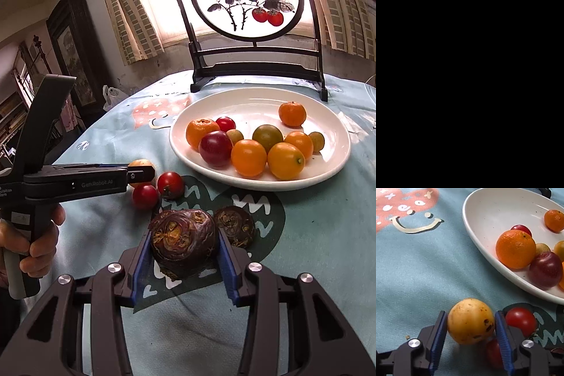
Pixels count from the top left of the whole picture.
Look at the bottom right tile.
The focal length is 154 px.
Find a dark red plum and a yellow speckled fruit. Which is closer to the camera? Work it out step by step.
Dark red plum: pixel (546, 270), depth: about 14.2 cm
Yellow speckled fruit: pixel (470, 320), depth: about 10.8 cm
Comparison: 10.8 < 14.2
Closer: yellow speckled fruit
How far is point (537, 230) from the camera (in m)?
0.238
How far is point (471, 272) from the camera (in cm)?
17.0
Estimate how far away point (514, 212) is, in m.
0.257
